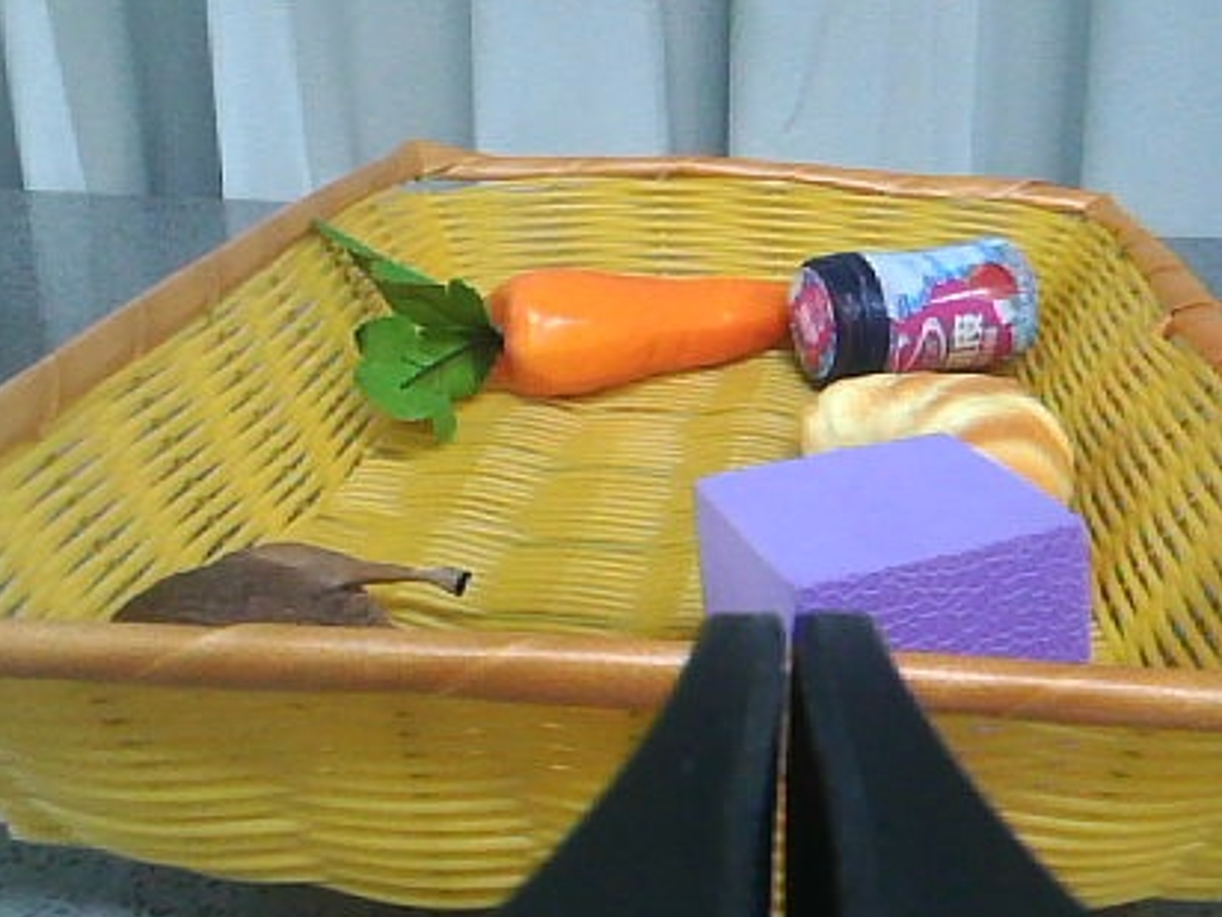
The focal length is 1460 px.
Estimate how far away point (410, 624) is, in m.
0.34
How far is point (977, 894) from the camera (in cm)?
7.2
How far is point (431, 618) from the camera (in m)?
0.34
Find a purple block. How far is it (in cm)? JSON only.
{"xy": [891, 544], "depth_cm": 26.2}
